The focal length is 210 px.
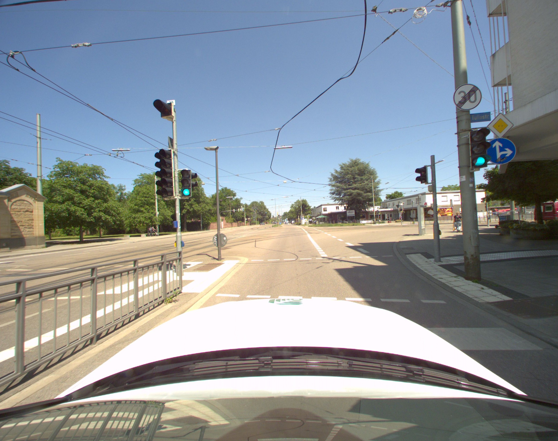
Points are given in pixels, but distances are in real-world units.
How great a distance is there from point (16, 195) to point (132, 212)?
17.7 meters

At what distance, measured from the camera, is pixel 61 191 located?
21.4 m

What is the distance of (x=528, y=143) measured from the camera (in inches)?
240

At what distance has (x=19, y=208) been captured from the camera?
1716cm

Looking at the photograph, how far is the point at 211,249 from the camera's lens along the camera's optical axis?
40.7 ft

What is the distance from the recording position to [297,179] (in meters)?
34.4

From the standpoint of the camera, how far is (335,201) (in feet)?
194

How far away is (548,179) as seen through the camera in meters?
9.83

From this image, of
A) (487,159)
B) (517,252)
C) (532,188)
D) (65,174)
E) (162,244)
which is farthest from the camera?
(65,174)

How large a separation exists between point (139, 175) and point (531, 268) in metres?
55.8

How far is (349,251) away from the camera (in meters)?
9.78

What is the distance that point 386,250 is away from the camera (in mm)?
9748

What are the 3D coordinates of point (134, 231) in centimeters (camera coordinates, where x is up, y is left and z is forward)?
(-284, 3502, 4932)

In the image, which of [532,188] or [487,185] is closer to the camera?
[532,188]

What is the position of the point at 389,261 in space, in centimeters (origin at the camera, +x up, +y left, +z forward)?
(-146, -372, 731)

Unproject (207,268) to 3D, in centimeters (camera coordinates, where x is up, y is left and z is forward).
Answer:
(-165, 256, 705)

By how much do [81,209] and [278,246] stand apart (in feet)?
73.4

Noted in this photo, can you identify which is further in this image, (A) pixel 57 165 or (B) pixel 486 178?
(A) pixel 57 165

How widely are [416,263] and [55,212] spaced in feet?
99.5

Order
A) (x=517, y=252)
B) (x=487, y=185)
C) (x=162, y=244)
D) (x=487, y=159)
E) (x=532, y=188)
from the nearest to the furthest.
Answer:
(x=487, y=159), (x=517, y=252), (x=532, y=188), (x=487, y=185), (x=162, y=244)

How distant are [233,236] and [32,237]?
1690cm

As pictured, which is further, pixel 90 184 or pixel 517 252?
pixel 90 184

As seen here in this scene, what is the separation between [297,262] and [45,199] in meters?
24.8
